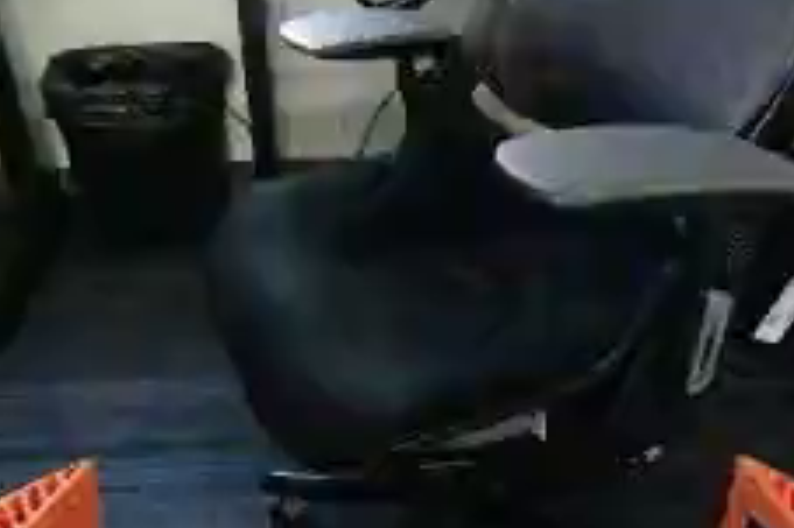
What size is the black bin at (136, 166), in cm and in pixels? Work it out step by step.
Actual span ≈ 43.1 cm
Opposite edges: (136, 47), (136, 243)
Apparent span = 243 - 47 = 196 px
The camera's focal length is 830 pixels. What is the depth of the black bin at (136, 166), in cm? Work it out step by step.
Depth = focal length * actual span / apparent span = 830 * 43.1 / 196 = 182.5 cm
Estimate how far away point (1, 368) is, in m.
1.579
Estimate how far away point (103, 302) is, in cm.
174.8
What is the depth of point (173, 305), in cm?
173.5
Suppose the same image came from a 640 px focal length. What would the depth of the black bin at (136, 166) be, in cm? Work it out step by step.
Depth = focal length * actual span / apparent span = 640 * 43.1 / 196 = 140.7 cm
